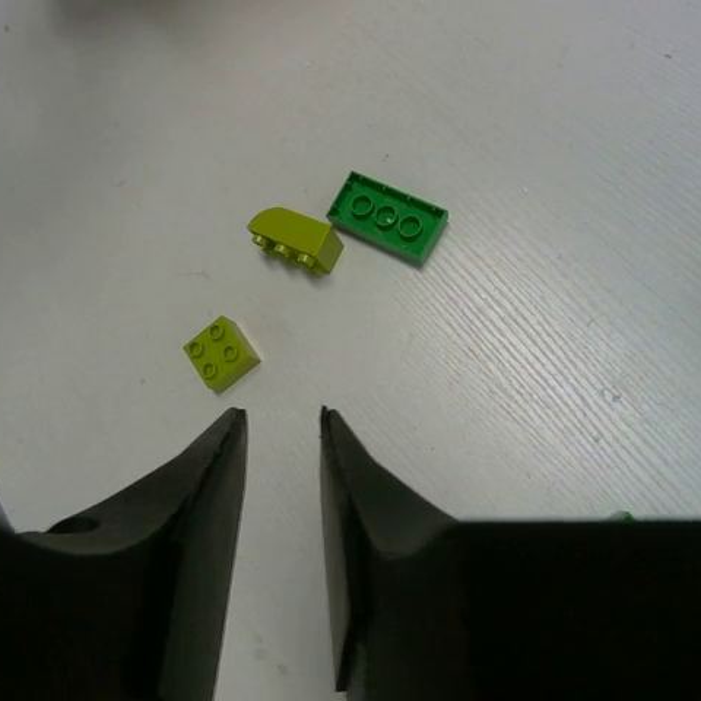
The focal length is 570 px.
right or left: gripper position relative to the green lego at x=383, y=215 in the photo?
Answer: Left
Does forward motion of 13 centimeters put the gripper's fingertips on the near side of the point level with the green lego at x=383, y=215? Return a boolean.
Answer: True
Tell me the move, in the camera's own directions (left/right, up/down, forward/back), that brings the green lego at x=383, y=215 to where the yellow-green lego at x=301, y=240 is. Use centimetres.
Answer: 4.8 centimeters left, 1.8 centimeters down, 1.5 centimeters back
